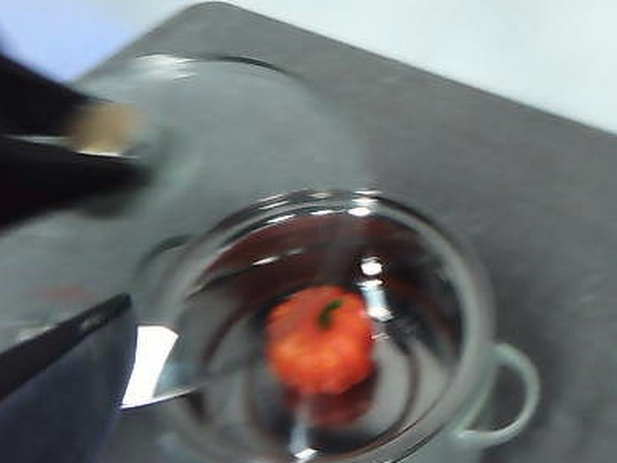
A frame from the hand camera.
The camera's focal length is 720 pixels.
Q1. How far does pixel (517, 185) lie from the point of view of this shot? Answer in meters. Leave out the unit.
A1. 0.733

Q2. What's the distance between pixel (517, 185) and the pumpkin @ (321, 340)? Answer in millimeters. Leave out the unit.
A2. 330

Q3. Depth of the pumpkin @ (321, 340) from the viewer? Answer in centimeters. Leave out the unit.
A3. 51.0

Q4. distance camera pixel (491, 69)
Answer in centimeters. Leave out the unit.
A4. 82.5

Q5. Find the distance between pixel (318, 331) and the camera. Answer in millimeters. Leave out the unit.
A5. 512

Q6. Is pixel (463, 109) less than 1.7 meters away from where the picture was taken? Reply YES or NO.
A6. YES

